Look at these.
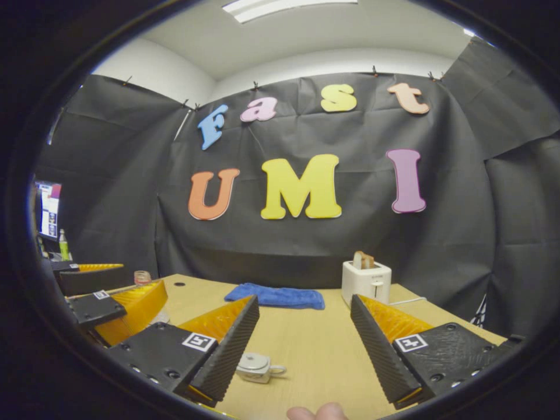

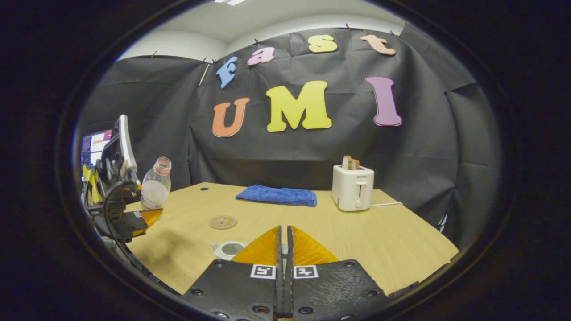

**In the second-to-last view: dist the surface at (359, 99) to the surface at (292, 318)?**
1.201 metres

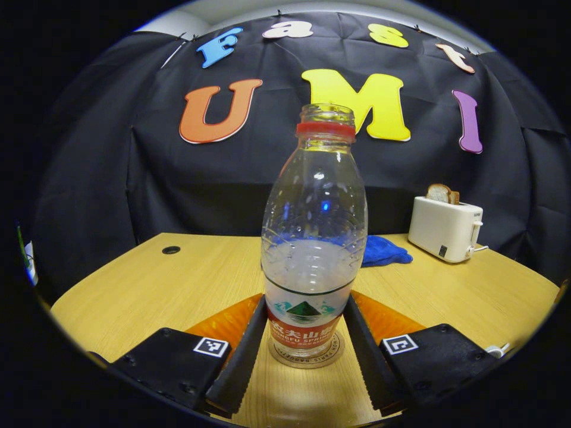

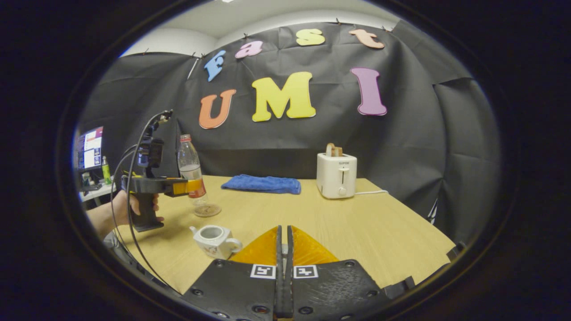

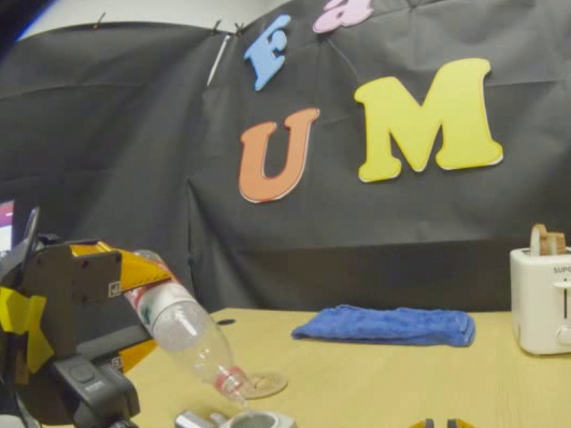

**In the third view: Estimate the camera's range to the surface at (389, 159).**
0.475 metres

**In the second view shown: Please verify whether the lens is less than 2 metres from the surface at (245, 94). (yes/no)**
yes

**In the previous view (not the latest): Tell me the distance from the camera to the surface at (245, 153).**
0.782 metres

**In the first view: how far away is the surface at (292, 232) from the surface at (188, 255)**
0.608 metres

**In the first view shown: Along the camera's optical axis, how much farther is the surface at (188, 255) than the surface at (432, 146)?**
0.344 metres

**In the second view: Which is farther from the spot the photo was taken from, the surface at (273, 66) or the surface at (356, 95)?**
the surface at (273, 66)

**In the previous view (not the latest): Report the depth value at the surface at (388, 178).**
0.586 metres

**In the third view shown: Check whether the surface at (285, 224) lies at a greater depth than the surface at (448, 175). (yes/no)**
no

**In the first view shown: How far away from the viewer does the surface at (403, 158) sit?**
0.611 metres

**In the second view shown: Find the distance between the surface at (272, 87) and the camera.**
0.768 metres

